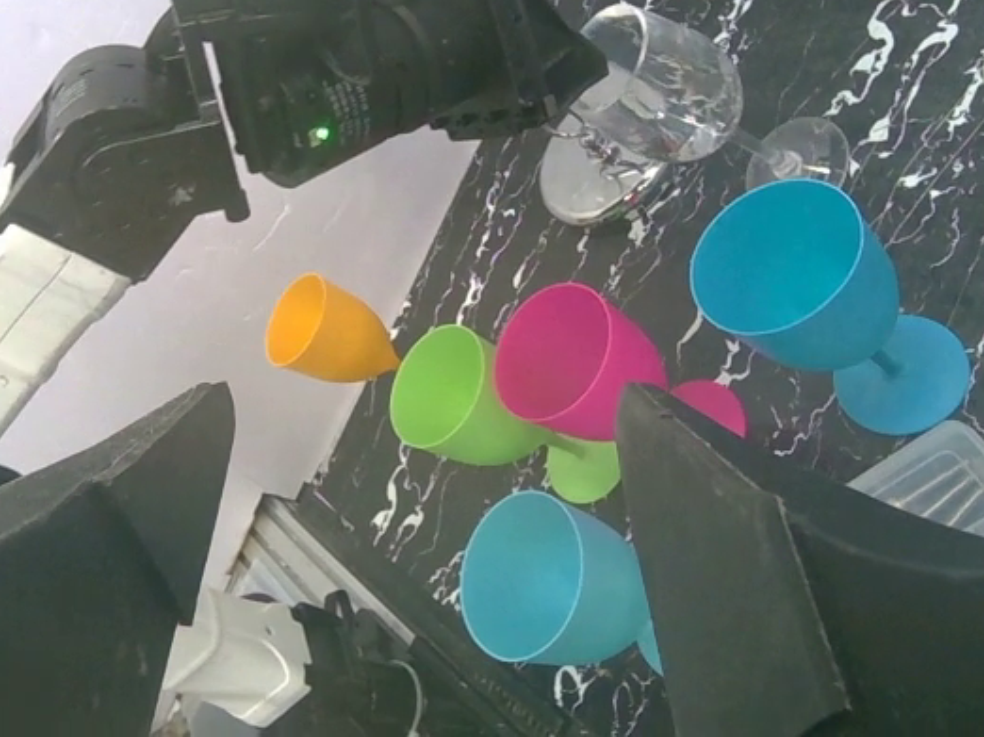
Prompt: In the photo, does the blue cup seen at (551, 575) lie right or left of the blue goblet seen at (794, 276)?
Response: left

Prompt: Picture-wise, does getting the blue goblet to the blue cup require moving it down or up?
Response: down

